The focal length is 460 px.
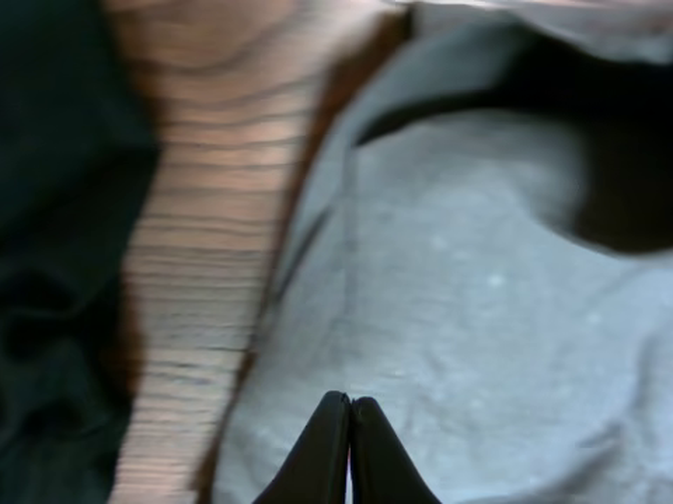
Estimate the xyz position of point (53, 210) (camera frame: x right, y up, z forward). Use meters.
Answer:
(-0.083, 0.012, 0.137)

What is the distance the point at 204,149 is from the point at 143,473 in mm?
136

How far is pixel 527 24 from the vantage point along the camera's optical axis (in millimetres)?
135

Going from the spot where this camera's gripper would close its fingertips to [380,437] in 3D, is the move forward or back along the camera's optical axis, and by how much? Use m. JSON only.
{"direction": "back", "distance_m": 0.023}

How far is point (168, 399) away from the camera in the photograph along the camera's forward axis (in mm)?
176

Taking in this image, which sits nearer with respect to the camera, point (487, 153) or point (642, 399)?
point (487, 153)

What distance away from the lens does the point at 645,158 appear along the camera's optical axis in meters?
0.160

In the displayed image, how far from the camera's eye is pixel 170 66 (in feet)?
0.447

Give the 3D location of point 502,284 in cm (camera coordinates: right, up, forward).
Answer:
(6.3, -1.2, 16.9)

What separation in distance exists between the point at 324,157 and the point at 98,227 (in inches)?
2.82

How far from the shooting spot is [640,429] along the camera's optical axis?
19.3 cm

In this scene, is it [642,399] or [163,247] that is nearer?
[163,247]

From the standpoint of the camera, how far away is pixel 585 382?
185mm

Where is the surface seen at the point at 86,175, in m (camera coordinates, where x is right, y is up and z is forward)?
(-0.074, 0.023, 0.136)

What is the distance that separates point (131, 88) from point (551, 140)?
13.6 cm

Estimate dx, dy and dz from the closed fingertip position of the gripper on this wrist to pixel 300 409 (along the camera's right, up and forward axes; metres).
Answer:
(-0.016, -0.028, 0.084)

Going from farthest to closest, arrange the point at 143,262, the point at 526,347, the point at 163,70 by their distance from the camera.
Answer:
the point at 526,347, the point at 143,262, the point at 163,70

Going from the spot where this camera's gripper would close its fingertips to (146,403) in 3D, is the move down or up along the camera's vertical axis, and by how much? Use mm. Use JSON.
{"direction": "down", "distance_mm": 24}

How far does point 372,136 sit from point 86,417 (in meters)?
0.126

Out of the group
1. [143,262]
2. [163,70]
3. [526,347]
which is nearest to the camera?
[163,70]

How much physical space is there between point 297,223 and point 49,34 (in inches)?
3.41

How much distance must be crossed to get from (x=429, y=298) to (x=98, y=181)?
0.116 metres

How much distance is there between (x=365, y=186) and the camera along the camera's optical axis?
153 mm

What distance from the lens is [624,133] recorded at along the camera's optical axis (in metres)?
0.157

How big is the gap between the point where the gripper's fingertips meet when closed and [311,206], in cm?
7.7

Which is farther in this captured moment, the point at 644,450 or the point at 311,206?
the point at 644,450

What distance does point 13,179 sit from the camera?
13.4 centimetres
